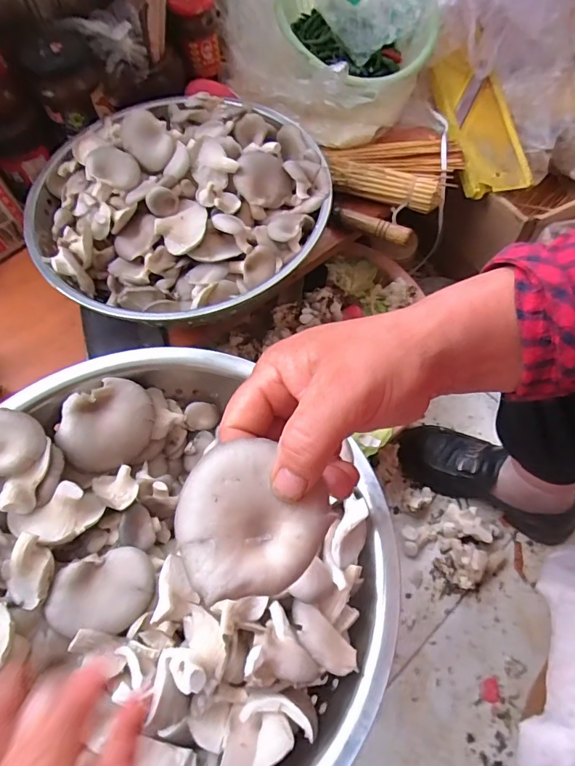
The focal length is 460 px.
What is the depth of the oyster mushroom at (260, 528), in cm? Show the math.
Edge pixels: (252, 438), (252, 596)
Actual size ≈ 7.3 cm
Size in the image = 596 − 438 = 158 px
Distance from the camera = focal length × actual size ÷ size in the image = 460 × 7.3 ÷ 158 = 21.3 cm
